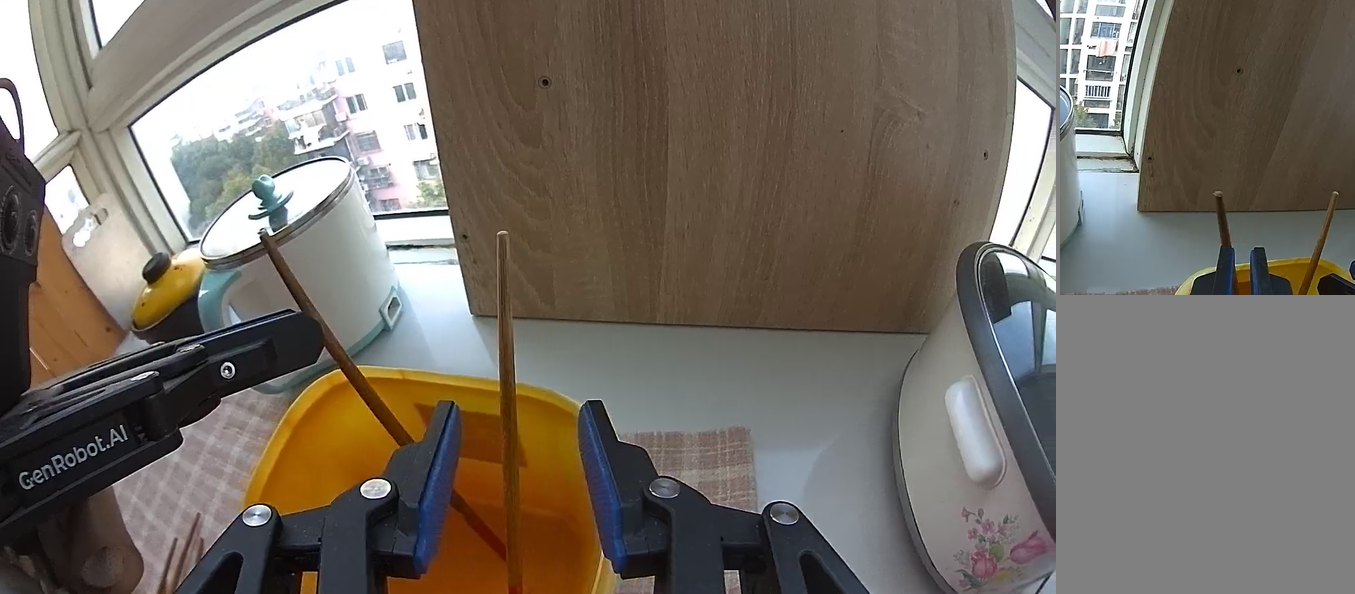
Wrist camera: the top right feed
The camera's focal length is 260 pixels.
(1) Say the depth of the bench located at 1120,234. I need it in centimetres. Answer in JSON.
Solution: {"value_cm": 31.2}
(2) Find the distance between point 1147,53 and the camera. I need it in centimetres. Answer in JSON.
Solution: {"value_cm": 32.9}
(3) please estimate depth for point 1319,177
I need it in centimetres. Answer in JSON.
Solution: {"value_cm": 41.0}
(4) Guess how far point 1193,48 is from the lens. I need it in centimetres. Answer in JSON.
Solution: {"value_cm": 26.6}
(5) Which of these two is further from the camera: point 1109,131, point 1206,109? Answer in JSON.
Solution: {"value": "point 1109,131"}
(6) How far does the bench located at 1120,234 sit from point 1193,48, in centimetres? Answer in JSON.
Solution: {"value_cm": 23.7}
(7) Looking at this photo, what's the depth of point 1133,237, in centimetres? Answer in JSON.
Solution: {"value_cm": 31.3}
